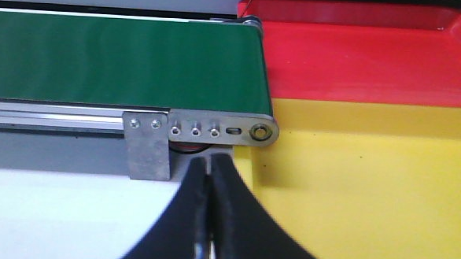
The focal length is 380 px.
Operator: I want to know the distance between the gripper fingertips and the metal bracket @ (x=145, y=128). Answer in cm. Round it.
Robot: 18
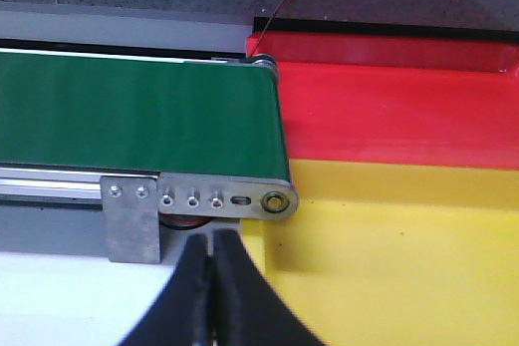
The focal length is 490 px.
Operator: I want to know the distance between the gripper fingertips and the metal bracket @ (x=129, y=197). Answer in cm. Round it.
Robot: 18
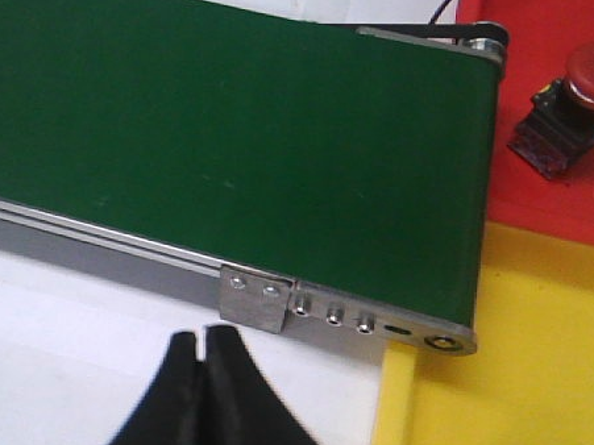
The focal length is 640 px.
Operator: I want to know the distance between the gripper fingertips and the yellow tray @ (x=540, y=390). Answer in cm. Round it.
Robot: 27
